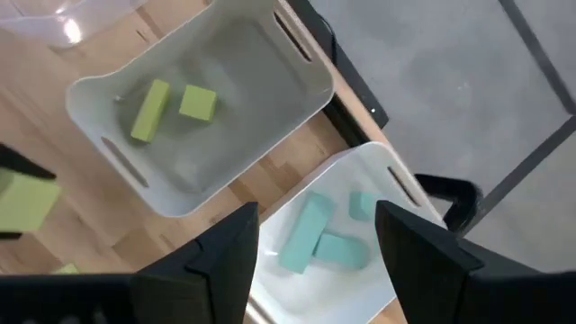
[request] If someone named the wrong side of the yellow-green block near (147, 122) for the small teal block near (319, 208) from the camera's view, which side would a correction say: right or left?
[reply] right
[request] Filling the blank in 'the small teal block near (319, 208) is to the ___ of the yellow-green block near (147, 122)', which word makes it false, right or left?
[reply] left
